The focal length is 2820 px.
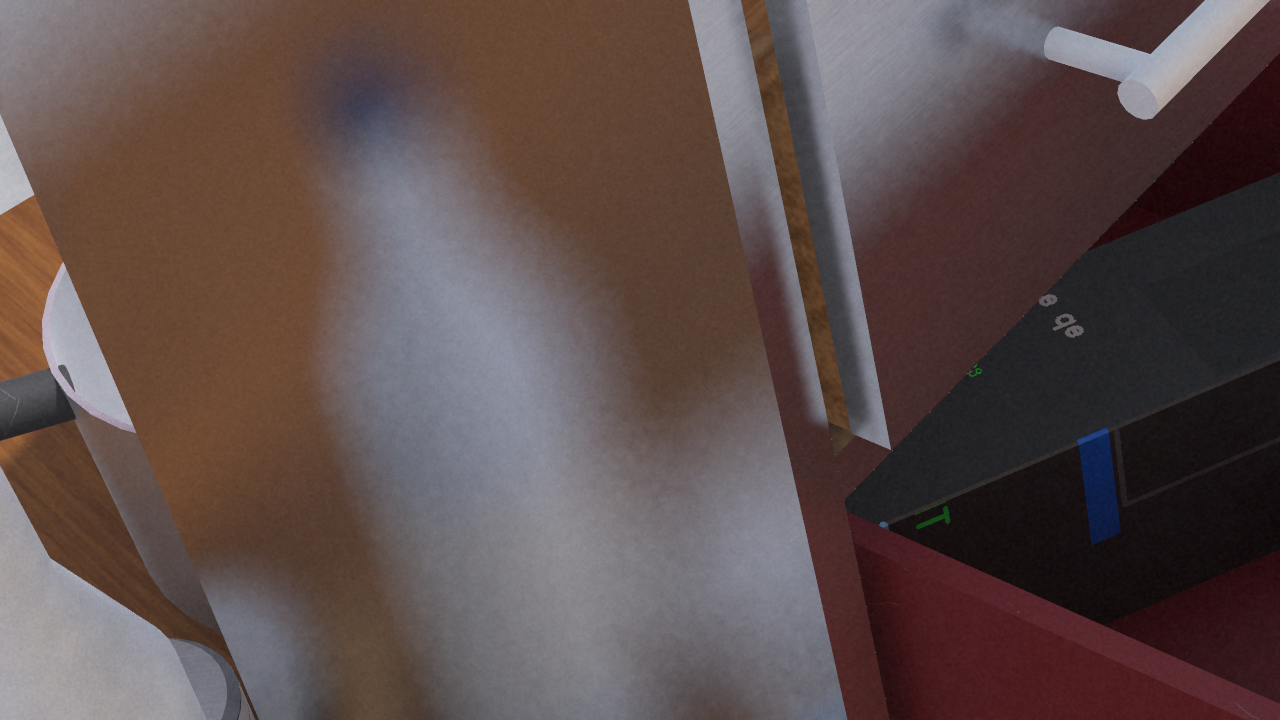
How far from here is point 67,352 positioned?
3.717 feet

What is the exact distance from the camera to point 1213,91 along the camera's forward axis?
2.413ft

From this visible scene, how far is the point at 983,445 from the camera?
776mm

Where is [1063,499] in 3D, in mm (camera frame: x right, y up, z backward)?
(117, -39, -780)

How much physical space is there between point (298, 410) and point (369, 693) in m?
0.139

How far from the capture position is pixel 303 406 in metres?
0.822

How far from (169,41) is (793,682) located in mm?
233

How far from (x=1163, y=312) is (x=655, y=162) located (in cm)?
23.5

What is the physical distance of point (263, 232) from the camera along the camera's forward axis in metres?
0.770

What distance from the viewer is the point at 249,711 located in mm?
1071

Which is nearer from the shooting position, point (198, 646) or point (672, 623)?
point (672, 623)

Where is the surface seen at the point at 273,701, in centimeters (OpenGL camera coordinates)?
(-12.9, -12.0, -99.3)

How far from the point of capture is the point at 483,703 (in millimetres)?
870

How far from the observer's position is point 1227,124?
90.1 cm

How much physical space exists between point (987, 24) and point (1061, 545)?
200 mm

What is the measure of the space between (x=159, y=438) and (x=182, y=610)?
248 millimetres

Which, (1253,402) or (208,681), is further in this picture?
(208,681)

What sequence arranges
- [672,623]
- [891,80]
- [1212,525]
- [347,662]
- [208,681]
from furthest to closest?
[208,681]
[347,662]
[1212,525]
[672,623]
[891,80]

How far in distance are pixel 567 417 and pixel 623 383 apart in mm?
34

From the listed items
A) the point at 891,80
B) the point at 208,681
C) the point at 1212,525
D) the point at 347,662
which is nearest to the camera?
the point at 891,80

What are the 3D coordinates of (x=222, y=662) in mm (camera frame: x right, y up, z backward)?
(-159, -115, -1073)

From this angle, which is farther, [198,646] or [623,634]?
[198,646]

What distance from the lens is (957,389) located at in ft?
2.607
